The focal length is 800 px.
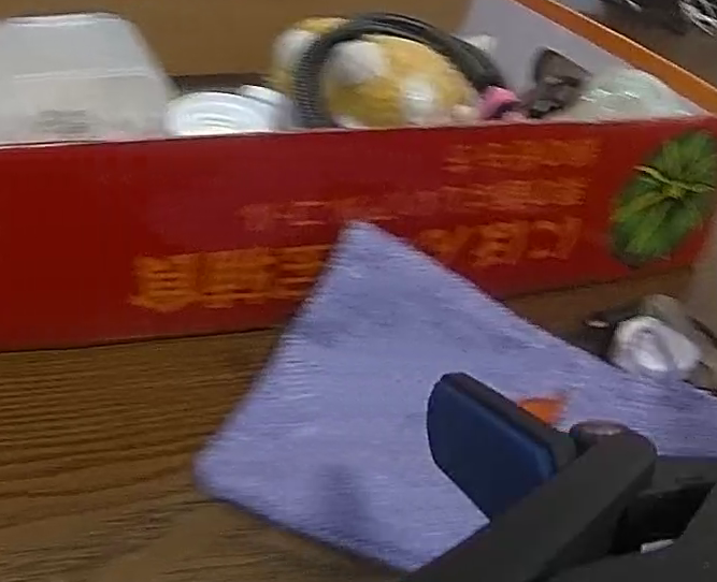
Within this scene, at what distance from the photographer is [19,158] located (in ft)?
0.62

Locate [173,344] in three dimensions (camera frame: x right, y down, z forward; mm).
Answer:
(-56, 17, 243)

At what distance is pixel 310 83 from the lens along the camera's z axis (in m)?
0.31

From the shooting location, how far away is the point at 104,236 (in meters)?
0.21

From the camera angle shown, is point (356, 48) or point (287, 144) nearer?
point (287, 144)

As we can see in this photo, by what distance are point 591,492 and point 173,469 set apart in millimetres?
139

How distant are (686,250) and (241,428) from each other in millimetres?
206

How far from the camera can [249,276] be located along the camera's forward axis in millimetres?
239

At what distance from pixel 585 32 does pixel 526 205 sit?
16.1 cm

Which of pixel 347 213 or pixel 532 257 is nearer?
pixel 347 213

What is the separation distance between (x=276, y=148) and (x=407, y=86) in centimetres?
10.9

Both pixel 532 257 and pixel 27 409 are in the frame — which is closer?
pixel 27 409

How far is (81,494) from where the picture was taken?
7.47 inches

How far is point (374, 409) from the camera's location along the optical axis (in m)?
0.23

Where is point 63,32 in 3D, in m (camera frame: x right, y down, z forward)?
(-0.110, -0.097, 0.277)

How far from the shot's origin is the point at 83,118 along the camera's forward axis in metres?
0.24

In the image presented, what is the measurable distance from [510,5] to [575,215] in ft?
0.67

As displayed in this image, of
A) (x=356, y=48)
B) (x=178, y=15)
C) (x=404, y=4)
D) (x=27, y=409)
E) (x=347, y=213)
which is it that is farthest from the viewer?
(x=404, y=4)

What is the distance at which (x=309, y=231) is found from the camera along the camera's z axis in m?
0.24

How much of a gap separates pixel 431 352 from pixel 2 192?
0.13 meters

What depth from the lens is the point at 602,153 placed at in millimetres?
265

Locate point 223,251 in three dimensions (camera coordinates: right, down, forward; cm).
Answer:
(-3.9, -1.1, 23.0)

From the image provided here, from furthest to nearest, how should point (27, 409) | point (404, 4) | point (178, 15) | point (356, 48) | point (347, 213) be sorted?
point (404, 4), point (178, 15), point (356, 48), point (347, 213), point (27, 409)
